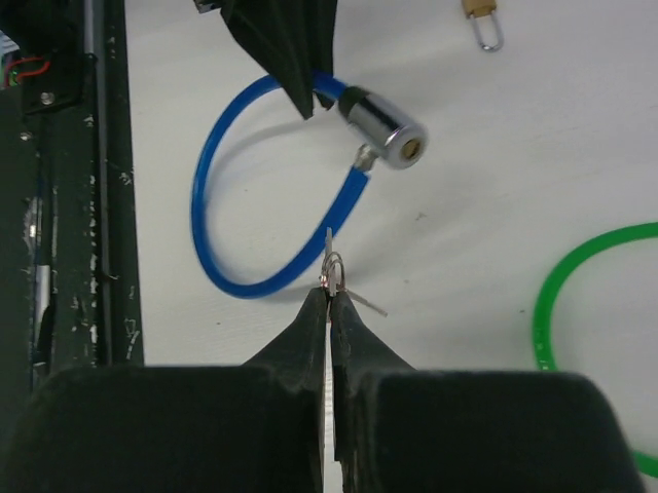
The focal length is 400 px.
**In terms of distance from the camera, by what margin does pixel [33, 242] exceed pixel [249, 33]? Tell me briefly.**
About 14.0 centimetres.

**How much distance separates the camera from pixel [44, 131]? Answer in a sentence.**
It's roughly 44.1 centimetres from the lens.

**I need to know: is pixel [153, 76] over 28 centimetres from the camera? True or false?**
true

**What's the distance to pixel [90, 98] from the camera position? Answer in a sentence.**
Its depth is about 44.9 centimetres.

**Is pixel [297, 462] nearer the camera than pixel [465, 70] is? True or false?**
true

